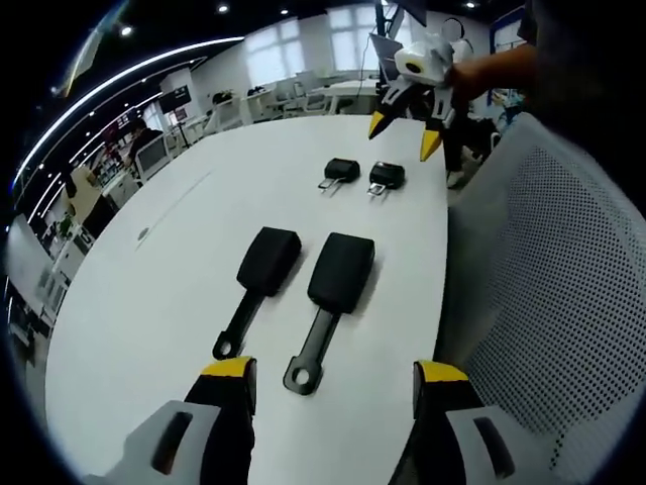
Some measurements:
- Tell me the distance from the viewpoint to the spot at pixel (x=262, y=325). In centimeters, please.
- Close to 20.0 cm.
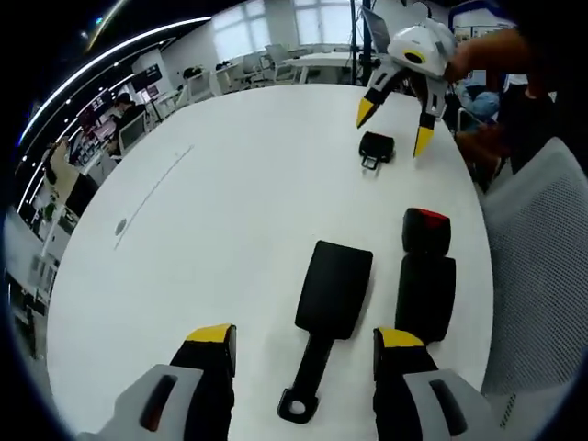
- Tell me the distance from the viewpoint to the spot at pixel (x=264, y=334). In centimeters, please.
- Close to 15.4 cm.
